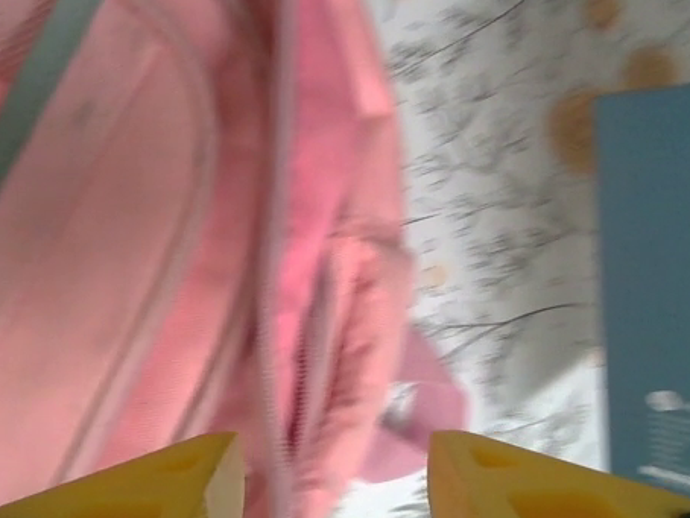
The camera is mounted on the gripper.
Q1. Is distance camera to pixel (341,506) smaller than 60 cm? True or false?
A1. true

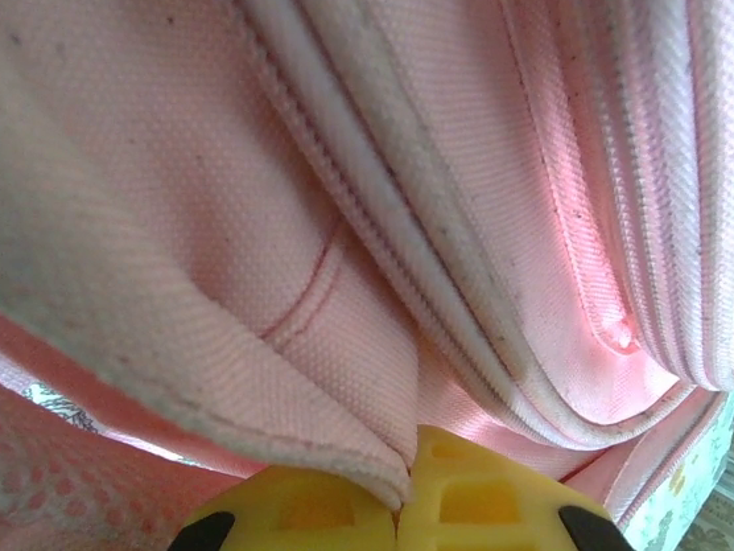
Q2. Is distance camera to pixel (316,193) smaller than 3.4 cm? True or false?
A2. false

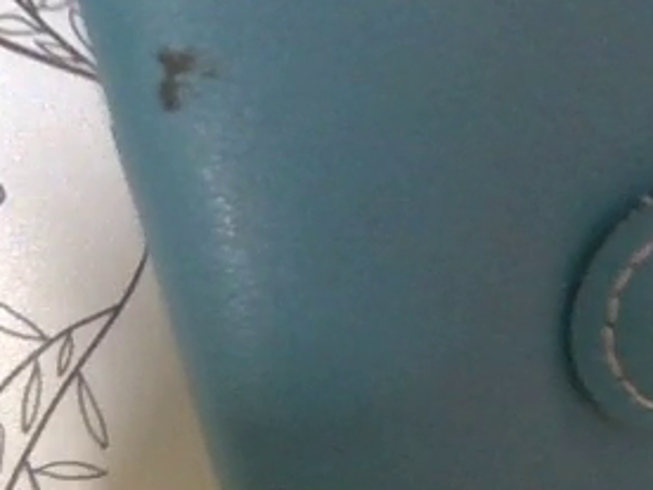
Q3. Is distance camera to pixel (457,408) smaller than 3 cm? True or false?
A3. false

